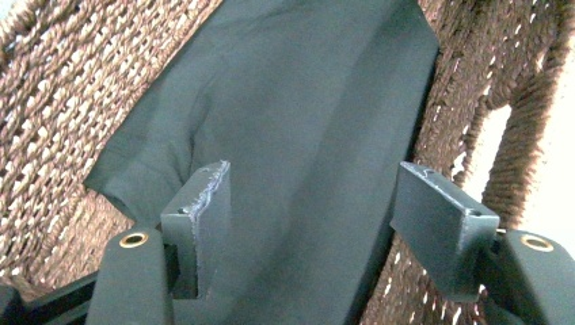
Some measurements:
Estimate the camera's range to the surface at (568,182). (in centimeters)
11.9cm
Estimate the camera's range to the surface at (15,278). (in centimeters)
21.2cm
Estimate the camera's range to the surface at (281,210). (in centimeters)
19.6cm
